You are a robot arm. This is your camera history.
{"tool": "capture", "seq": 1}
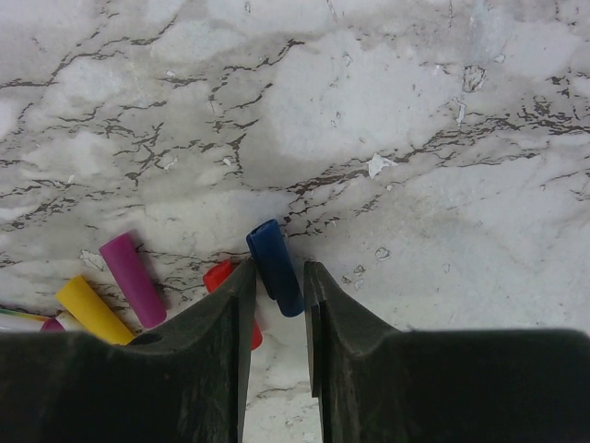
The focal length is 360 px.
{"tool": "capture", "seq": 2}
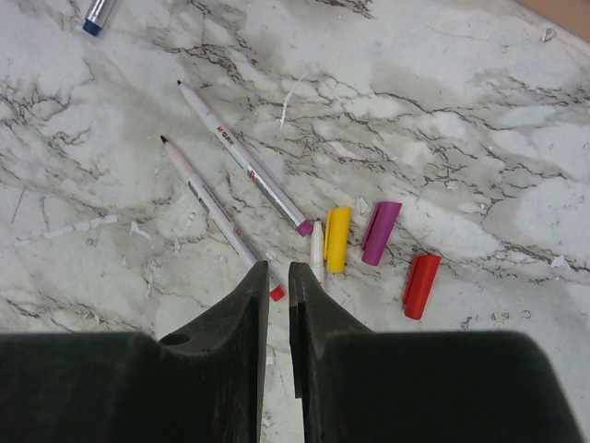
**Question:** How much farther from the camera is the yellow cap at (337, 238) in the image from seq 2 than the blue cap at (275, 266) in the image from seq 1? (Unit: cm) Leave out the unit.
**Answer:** 8.2

